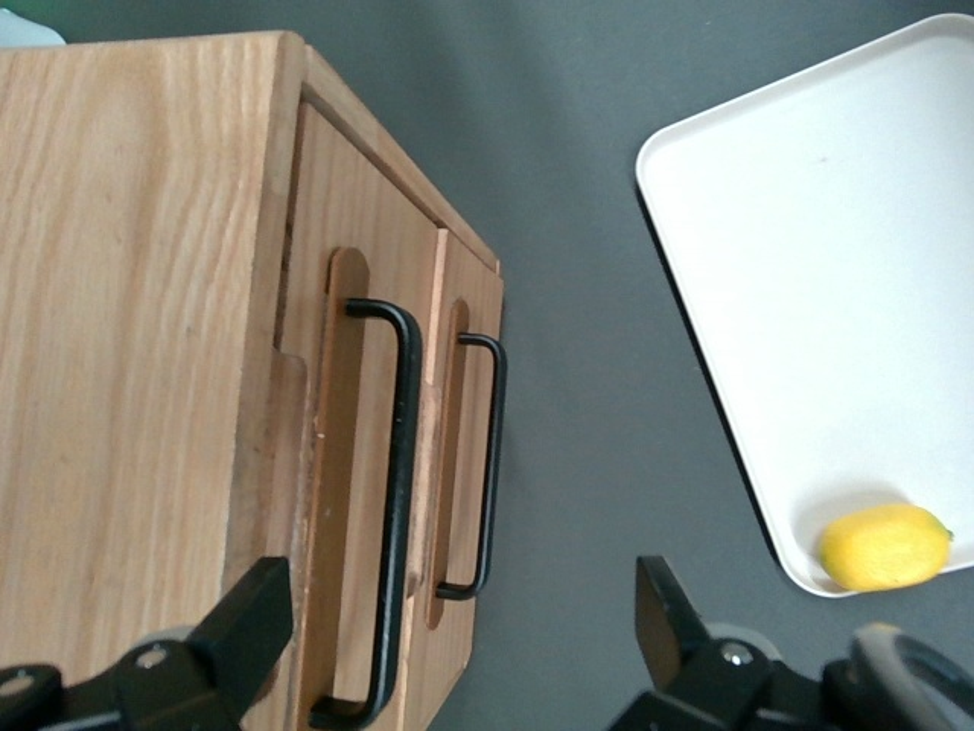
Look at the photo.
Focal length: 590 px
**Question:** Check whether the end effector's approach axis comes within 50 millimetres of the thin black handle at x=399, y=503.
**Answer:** yes

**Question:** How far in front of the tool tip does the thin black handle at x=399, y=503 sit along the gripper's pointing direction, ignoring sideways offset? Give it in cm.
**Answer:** 7

